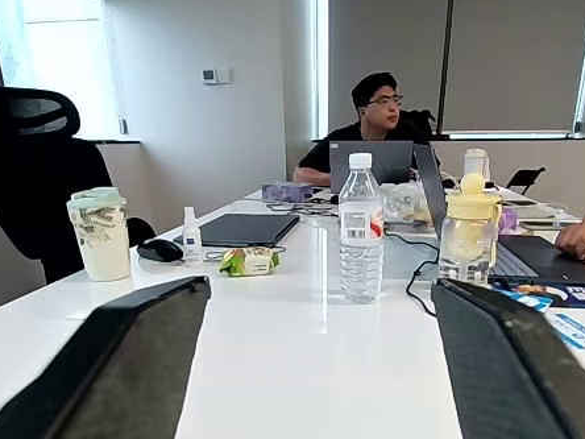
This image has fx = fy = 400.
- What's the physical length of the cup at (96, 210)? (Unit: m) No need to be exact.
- Probably 0.16 metres.
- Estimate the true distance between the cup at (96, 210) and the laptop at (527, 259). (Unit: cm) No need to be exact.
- Looks like 79 centimetres.
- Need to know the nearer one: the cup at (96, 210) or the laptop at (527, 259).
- The closer one is the cup.
